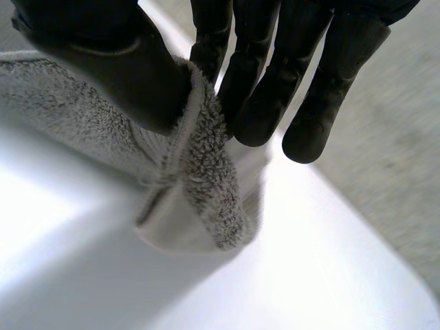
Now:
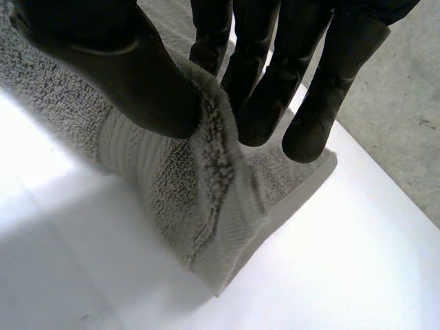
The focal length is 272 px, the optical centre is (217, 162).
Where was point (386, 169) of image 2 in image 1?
[357, 210]
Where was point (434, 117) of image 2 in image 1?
[399, 161]
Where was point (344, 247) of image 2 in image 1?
[304, 309]
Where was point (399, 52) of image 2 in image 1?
[364, 99]
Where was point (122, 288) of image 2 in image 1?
out of view
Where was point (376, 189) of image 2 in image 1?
[346, 234]
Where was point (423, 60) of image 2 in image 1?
[386, 107]
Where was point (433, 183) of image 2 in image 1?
[402, 224]
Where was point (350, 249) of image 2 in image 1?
[311, 311]
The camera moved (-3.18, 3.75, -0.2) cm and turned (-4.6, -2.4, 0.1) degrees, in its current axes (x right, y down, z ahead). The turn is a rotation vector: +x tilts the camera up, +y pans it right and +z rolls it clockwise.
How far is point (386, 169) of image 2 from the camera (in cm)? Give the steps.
Match in image 1: (357, 210)
Lens distortion: small
With the camera's turn undone = (357, 210) rotated by (4.6, 2.4, -0.1) degrees = (370, 188)
Shift in y = 188 − 169 = 19 px
Pixels from centre = 188 − 162 = 26 px
Depth = (focal length × move down − pixels from centre × move ahead) ÷ shift = (272 × 3.75 − 26 × (-0.2)) ÷ 19 = (1020 − (-5.2)) ÷ 19 = 1025.2 ÷ 19 = 54.0 cm
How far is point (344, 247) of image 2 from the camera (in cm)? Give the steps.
Match in image 1: (304, 309)
Lens distortion: small
With the camera's turn undone = (304, 309) rotated by (4.6, 2.4, -0.1) degrees = (313, 284)
Shift in y = 284 − 247 = 37 px
Pixels from centre = 284 − 162 = 122 px
Depth = (focal length × move down − pixels from centre × move ahead) ÷ shift = (272 × 3.75 − 122 × (-0.2)) ÷ 37 = (1020 − (-24.4)) ÷ 37 = 1044.4 ÷ 37 = 28.2 cm
